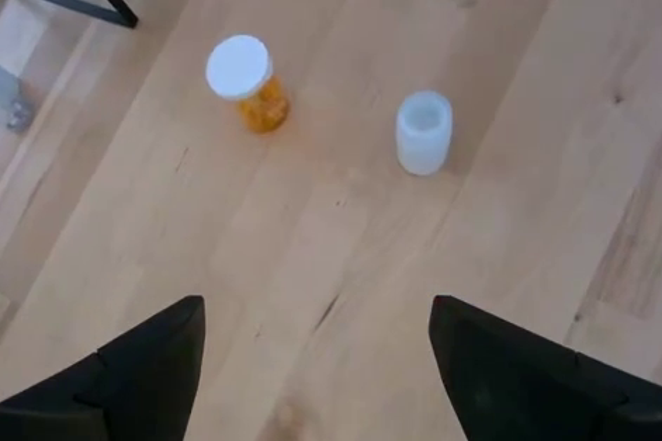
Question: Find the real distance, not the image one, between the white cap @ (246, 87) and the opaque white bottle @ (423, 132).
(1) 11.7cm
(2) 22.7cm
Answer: (1) 11.7cm

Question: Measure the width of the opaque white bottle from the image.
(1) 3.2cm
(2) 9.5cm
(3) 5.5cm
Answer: (1) 3.2cm

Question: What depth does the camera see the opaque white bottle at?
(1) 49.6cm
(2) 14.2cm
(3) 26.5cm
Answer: (3) 26.5cm

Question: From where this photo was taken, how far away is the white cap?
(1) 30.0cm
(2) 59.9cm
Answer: (1) 30.0cm

